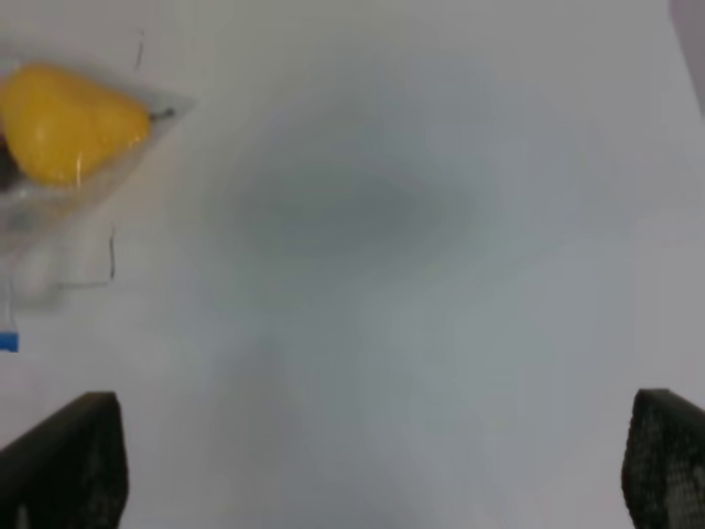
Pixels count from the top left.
[request] Depth to pixel x=245, y=46, please. Report lengths in inches.
[reply] 20.7
[request] Depth to pixel x=464, y=137, please. Report lengths in inches.
[reply] 18.7
[request] Depth to pixel x=22, y=324, please. Report lengths in inches.
[reply] 16.4
[request] Depth to pixel x=192, y=355, please. Report lengths in inches.
[reply] 15.8
[request] Depth to pixel x=679, y=504, please. Report lengths in inches.
[reply] 4.0
[request] Depth to pixel x=52, y=182, please. Report lengths in inches.
[reply] 17.7
[request] At what distance from the camera does pixel x=615, y=463 appear? Report lengths in inches.
[reply] 14.2
